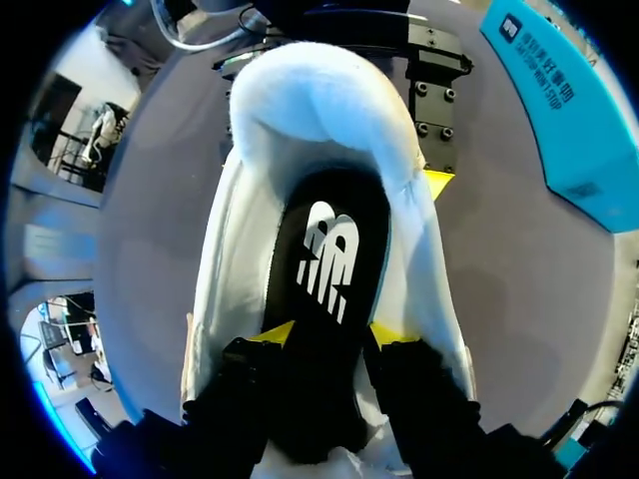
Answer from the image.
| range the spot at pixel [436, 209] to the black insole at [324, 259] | 9.5 cm |
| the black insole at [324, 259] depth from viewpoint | 10.7 cm |
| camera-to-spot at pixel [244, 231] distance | 7.9 cm |
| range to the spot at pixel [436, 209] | 14.2 cm |
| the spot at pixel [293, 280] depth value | 10.8 cm |
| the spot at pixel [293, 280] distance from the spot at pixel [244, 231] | 4.1 cm |
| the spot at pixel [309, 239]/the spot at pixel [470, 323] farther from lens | The spot at pixel [470, 323] |
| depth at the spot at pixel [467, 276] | 13.6 cm |
